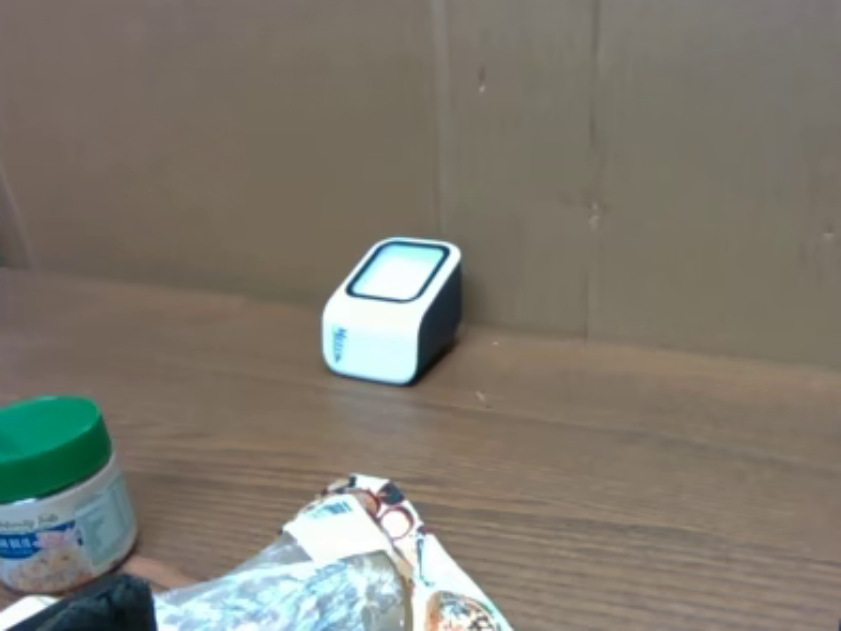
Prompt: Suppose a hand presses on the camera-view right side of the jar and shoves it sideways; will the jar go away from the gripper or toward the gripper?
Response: Away from the gripper.

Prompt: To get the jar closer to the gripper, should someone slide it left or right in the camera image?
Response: Right.

